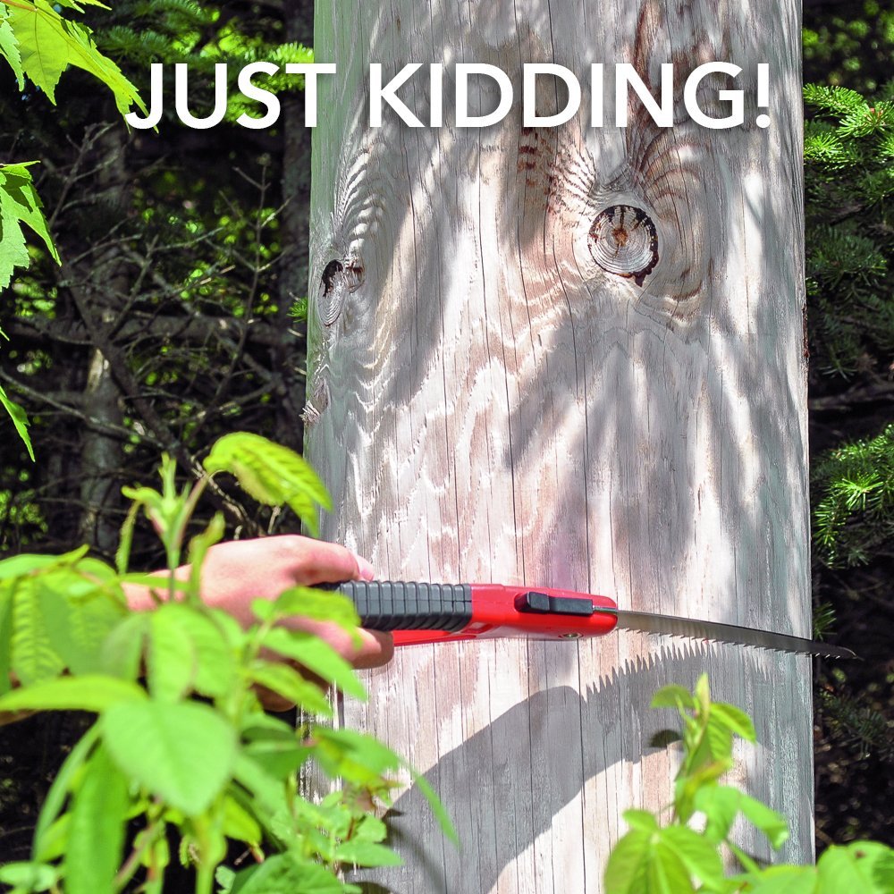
The scene depth at the saw blade at pixel (723, 633) is 96.4 centimetres.
The straight-line distance between the saw blade at pixel (723, 633) and the black rubber grip at pixel (409, 603) is 20.6 centimetres.
The camera is separated from the pruning saw at pixel (533, 616) by 90.4 centimetres.
The scene depth at the black rubber grip at pixel (409, 603) is 88.3 centimetres.
Measured from the camera, the point at (507, 633) is 91.9 centimetres away.
The distance from the pruning saw at pixel (533, 616) to the point at (523, 530) is 6.2 centimetres.
